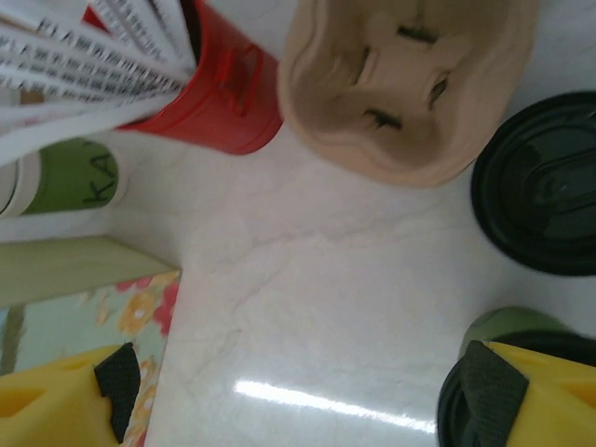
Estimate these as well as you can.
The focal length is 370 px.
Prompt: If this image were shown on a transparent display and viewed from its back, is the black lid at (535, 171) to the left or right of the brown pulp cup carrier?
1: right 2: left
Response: 2

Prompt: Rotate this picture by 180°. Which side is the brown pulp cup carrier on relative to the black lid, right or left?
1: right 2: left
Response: 1

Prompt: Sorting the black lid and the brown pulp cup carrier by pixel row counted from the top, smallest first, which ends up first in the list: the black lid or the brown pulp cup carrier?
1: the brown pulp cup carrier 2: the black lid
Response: 1

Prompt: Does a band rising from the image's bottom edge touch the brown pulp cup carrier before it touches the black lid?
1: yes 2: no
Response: 2

